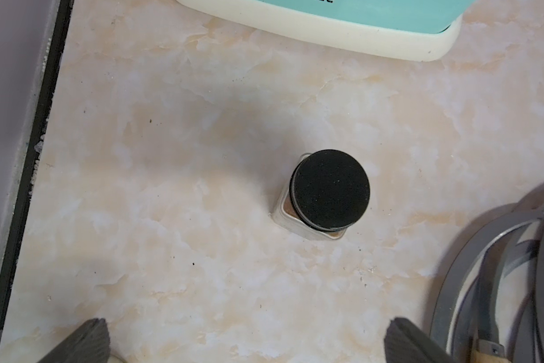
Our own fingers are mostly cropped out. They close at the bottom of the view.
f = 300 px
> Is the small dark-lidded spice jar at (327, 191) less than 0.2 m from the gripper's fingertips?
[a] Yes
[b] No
[a]
